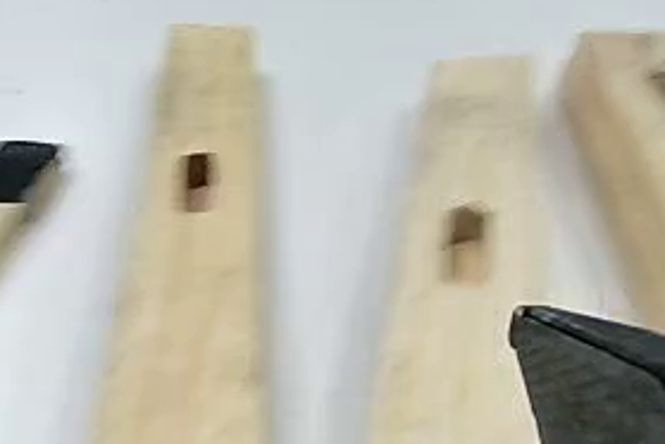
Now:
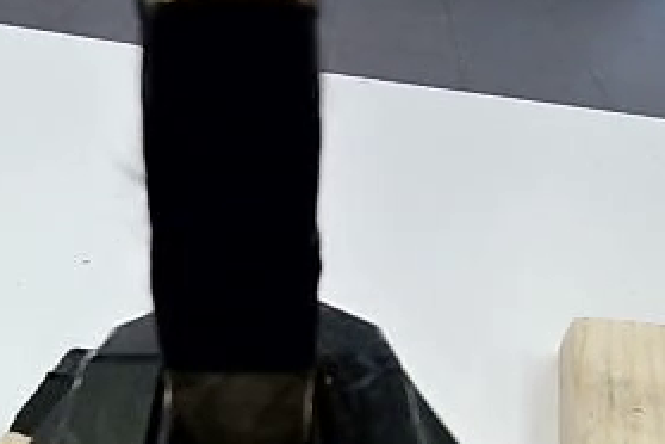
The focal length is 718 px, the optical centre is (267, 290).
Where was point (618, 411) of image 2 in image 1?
[453, 117]
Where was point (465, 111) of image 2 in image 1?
out of view
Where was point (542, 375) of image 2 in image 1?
[412, 123]
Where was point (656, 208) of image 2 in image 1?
out of view
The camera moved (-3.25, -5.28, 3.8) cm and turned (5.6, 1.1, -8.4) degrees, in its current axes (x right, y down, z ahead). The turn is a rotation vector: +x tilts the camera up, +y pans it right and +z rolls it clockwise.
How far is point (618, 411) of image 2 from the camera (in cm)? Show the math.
Match in image 1: (453, 117)
Lens distortion: small
With the camera's turn undone = (453, 117) rotated by (-5.6, -1.1, 8.4) degrees = (453, 217)
Shift in y = 217 - 411 = -194 px
Pixels from centre = 217 - 290 = -73 px
Depth = (focal length × move down - pixels from centre × move ahead) / shift = (718 × (-5.28) - (-73) × 3.8) / (-194) = (-3791.04 - (-277.4)) / (-194) = -3513.64 / (-194) = 18.1 cm
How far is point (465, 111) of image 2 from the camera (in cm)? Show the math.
Match in image 1: out of view, so can't triangulate
Depth by eye ≈ 37.6 cm
